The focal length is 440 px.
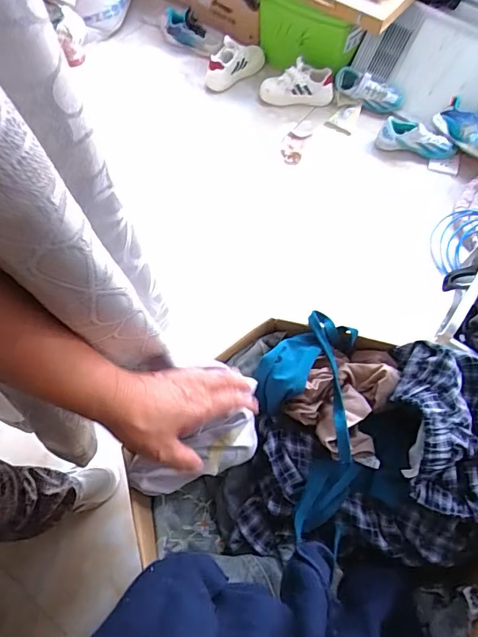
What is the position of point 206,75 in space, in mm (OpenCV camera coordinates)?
(-118, -874, 1593)

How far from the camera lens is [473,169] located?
145.1cm

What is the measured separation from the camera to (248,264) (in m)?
1.961

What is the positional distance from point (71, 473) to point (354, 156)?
1321mm

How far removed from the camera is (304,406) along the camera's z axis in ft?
1.730

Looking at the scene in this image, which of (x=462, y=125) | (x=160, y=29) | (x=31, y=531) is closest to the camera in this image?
(x=31, y=531)

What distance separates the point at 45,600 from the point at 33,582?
0.151 feet

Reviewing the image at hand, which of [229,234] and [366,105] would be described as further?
[229,234]

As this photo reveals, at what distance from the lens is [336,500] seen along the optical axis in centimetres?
50.7

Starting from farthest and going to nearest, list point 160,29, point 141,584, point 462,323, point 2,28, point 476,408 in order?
1. point 160,29
2. point 462,323
3. point 476,408
4. point 141,584
5. point 2,28

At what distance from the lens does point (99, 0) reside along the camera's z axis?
161.0 cm

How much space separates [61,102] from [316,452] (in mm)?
466

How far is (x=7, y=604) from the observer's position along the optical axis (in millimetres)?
911

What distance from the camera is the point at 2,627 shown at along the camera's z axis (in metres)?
0.896

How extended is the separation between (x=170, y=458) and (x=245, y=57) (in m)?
1.578

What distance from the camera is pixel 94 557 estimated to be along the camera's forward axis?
3.060 feet

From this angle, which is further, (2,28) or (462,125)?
(462,125)

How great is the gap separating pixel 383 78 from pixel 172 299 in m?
1.265

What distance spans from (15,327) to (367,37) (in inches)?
62.88

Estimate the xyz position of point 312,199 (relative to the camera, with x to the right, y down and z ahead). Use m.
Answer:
(0.281, -0.455, 1.683)

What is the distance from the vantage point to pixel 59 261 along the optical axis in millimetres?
235

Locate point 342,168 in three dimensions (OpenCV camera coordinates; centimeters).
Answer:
(36.8, -53.6, 157.8)

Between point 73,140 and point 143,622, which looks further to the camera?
point 143,622
